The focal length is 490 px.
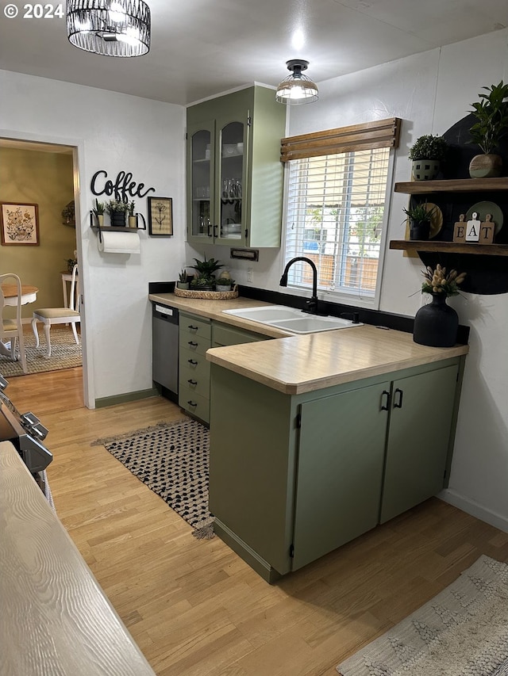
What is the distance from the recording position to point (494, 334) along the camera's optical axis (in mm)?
2422

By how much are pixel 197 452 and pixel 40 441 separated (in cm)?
183

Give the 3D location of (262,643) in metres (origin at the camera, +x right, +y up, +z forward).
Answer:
(0.03, -1.10, 1.75)

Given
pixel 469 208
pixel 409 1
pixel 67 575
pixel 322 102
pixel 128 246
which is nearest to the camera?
pixel 67 575

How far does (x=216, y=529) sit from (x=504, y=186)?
2.07 m

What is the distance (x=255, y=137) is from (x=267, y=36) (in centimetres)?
89

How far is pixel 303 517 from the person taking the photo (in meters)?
1.97

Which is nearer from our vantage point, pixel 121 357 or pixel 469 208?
pixel 469 208

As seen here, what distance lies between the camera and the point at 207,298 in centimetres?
382

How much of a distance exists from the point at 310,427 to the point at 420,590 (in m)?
0.86

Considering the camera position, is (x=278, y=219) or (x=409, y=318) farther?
(x=278, y=219)

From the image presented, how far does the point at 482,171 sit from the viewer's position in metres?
2.23

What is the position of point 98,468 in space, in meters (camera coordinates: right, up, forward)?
(-0.95, -0.80, 2.96)

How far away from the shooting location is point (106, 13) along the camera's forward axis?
1.74 m

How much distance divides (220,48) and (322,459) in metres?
2.19

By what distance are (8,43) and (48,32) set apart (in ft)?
1.17

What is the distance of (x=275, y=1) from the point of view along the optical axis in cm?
202

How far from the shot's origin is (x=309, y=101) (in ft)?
8.77

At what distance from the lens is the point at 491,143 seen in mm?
2205

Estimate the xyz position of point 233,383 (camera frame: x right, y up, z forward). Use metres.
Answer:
(-0.09, -0.20, 2.11)

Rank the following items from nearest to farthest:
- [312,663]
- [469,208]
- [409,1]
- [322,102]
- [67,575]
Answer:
[67,575] < [312,663] < [409,1] < [469,208] < [322,102]

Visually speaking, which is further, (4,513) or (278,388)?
(278,388)

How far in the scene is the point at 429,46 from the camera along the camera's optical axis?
2.49 metres
